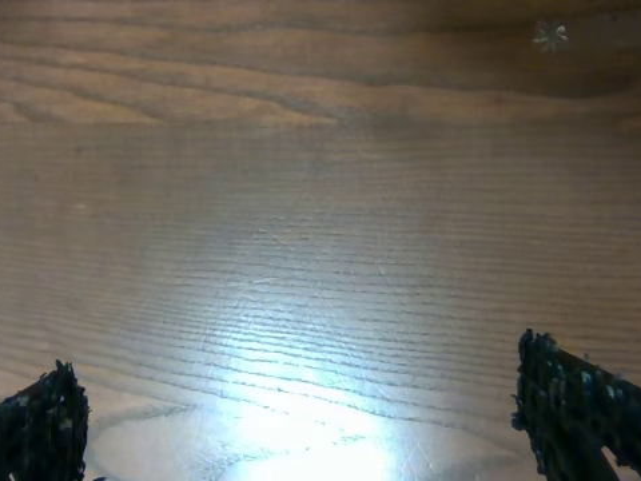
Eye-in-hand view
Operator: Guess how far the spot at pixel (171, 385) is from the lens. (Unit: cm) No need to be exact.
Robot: 27 centimeters.
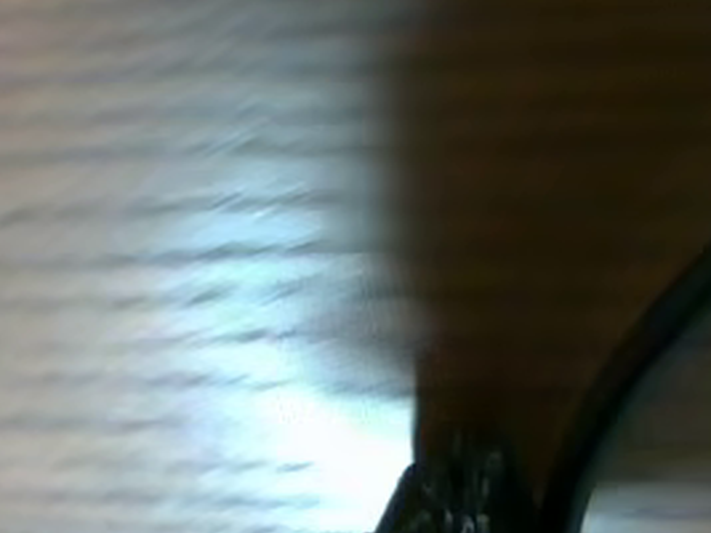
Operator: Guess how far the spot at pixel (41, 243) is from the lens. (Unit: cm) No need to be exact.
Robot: 10 centimeters.
